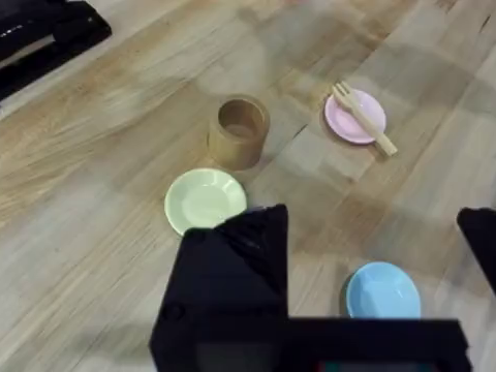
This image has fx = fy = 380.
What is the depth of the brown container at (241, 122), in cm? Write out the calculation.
Real span ≈ 7.8 cm
Edges: (226, 168), (248, 96)
Span in pixels = √((248 − 226)² + (168 − 96)²) = 75 px
Depth = focal length × real span / span in pixels = 380 × 7.8 / 75 = 39.5 cm
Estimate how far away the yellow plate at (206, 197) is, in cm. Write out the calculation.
Real span ≈ 7.7 cm
Edges: (166, 216), (237, 181)
Span in pixels = √((237 − 166)² + (216 − 181)²) = 79 px
Depth = focal length × real span / span in pixels = 380 × 7.7 / 79 = 37.0 cm
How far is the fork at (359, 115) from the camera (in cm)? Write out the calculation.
Real span ≈ 11.2 cm
Edges: (335, 83), (390, 155)
Span in pixels = √((390 − 335)² + (155 − 83)²) = 91 px
Depth = focal length × real span / span in pixels = 380 × 11.2 / 91 = 46.8 cm
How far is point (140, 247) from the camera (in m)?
0.355
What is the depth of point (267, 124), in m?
0.374
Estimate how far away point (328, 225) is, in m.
0.407
